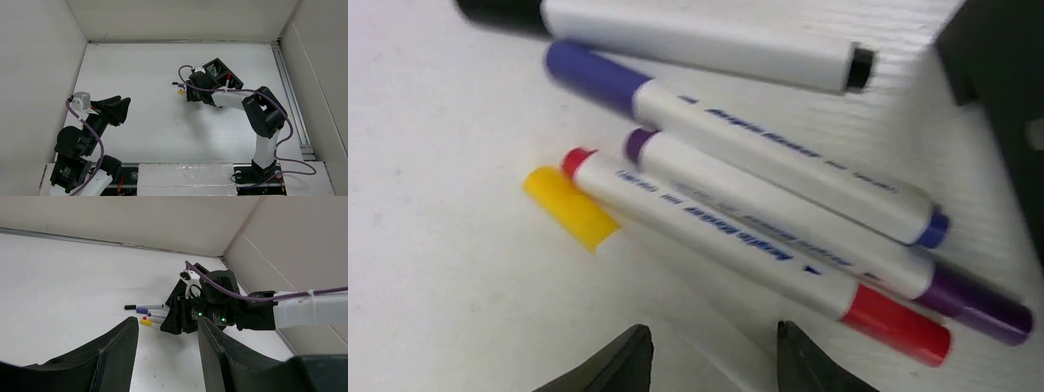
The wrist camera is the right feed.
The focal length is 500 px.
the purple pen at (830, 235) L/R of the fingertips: right
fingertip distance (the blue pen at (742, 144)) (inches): 2.2
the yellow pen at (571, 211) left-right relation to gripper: left
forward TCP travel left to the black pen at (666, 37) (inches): 2.2
